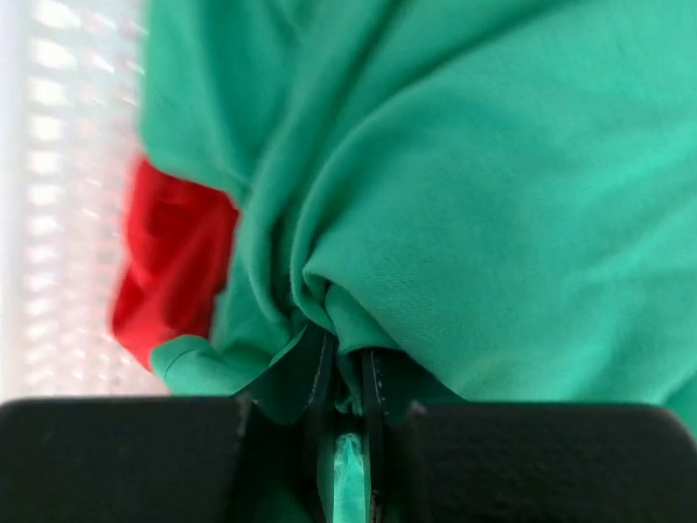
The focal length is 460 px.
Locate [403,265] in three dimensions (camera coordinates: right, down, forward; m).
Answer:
(0.014, 0.001, 0.113)

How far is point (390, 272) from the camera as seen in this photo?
4.39 inches

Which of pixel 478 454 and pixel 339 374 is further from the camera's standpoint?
pixel 339 374

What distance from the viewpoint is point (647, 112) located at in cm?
12.9

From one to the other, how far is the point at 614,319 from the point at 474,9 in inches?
3.97

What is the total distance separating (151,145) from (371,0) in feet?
0.283

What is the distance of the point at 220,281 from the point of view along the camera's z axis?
0.177m

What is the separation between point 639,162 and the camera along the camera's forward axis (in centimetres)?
13.2

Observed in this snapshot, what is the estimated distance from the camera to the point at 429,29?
0.128 metres

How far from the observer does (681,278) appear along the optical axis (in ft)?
0.470

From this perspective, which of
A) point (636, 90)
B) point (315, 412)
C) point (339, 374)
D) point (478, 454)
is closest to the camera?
point (478, 454)

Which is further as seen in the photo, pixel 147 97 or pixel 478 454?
pixel 147 97

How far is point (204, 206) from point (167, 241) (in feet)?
0.064

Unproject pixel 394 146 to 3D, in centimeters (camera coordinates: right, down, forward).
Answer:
(1.2, -3.1, 12.3)

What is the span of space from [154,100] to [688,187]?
0.172 metres

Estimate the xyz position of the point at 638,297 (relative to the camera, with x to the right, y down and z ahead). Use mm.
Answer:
(91, 11, 141)

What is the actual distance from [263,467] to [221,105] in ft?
0.423

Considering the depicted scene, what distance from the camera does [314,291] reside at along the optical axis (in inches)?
4.68

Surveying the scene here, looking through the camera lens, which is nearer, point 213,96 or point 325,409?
point 325,409

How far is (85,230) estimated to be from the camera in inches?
6.98

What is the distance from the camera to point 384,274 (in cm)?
11.1

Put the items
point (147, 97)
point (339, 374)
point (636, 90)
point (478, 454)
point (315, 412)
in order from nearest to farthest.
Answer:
point (478, 454) < point (315, 412) < point (339, 374) < point (636, 90) < point (147, 97)

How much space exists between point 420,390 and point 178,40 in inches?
5.02
